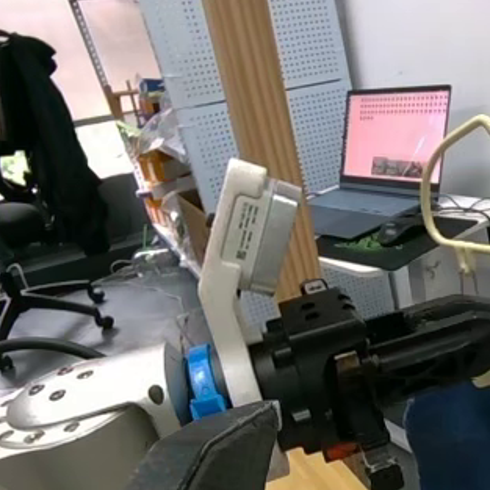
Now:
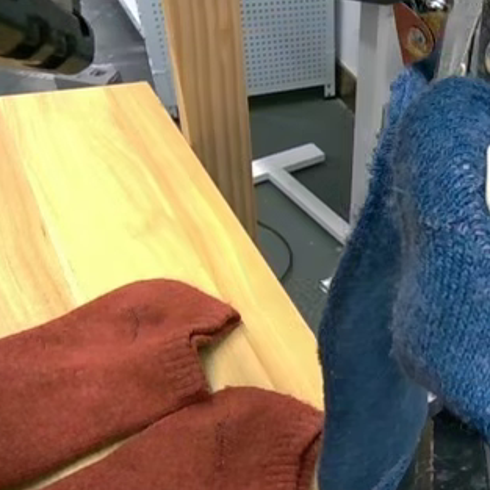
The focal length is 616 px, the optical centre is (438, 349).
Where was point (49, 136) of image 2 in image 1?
hidden
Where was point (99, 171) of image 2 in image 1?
hidden
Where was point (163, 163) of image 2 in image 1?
hidden
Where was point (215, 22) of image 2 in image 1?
hidden
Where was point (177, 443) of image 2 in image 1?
out of view
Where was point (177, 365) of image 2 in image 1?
out of view
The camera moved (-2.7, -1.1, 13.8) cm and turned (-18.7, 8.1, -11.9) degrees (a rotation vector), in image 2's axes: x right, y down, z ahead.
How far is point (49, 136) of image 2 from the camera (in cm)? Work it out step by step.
Same point in image 1: hidden, so can't triangulate
Depth by eye ≈ 41.0 cm
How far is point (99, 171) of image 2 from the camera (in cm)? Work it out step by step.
Same point in image 1: hidden, so can't triangulate
Depth by eye ≈ 39.2 cm
